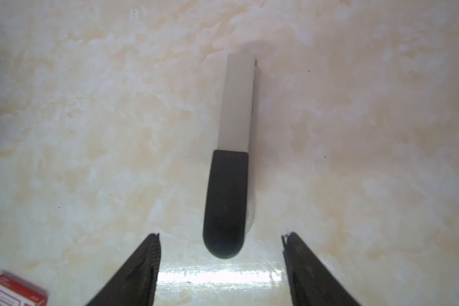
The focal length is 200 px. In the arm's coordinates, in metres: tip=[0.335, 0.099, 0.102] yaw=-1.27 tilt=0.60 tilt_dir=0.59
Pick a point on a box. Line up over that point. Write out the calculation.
Box: at (6, 293)
Where the gripper would land: (228, 221)
Offset right in the image ≈ -0.254 m
Offset up in the image ≈ -0.100 m
Image right, in the arm's axes = (cos(yaw), sin(yaw)) = (cos(-1.27), sin(-1.27)) = (0.296, -0.955)
Image up, in the arm's axes = (-sin(yaw), cos(yaw)) = (0.955, 0.296)
Move = offset right * image right + offset up * image up = -0.254 * (0.296, -0.955) + (-0.100) * (0.955, 0.296) = (-0.171, 0.213) m
Goal = tip + move = (0.335, 0.099) + (-0.171, 0.213) = (0.164, 0.312) m
Distance to move = sqrt((-0.171)^2 + 0.213^2) = 0.273 m
Already lined up (within 0.02 m)? 0.273 >= 0.02, so no
